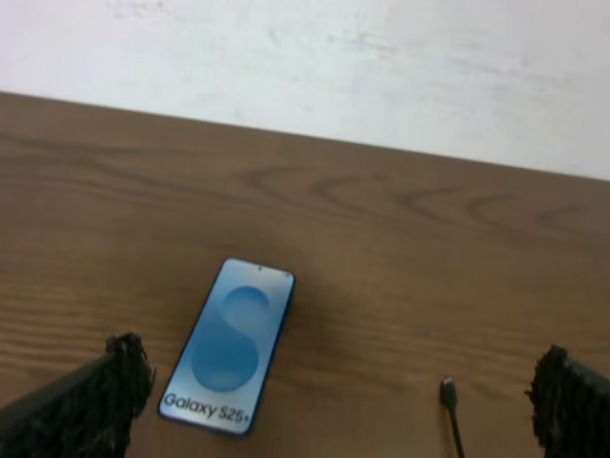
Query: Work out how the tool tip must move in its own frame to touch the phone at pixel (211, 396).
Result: left 102 millimetres, down 192 millimetres, forward 165 millimetres
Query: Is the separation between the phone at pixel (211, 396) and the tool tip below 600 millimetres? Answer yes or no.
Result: yes
